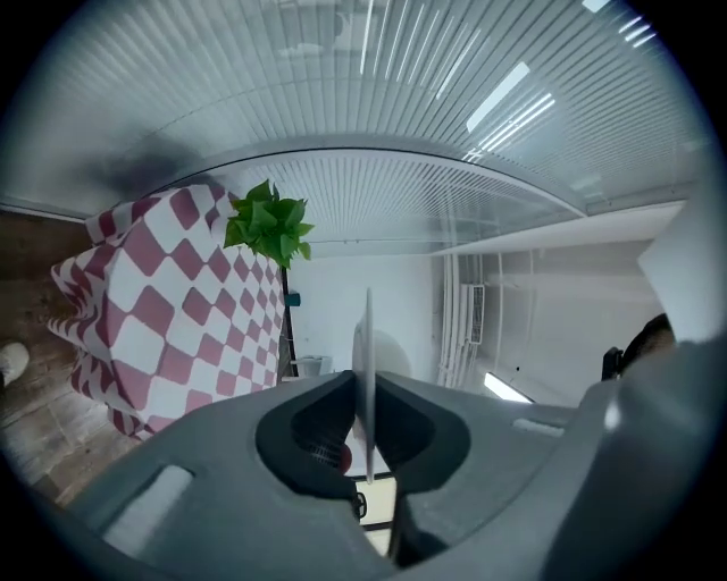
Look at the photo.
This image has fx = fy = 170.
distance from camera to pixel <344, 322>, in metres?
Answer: 2.890 metres.
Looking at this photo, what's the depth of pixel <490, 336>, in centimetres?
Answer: I'd estimate 243.4 centimetres.
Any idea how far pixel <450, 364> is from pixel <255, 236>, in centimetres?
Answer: Close to 328.0 centimetres.
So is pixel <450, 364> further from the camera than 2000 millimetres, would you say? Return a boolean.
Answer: True
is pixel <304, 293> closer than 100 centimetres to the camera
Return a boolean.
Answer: False
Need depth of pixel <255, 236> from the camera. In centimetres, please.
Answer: The camera is 29.5 centimetres from pixel <255, 236>.
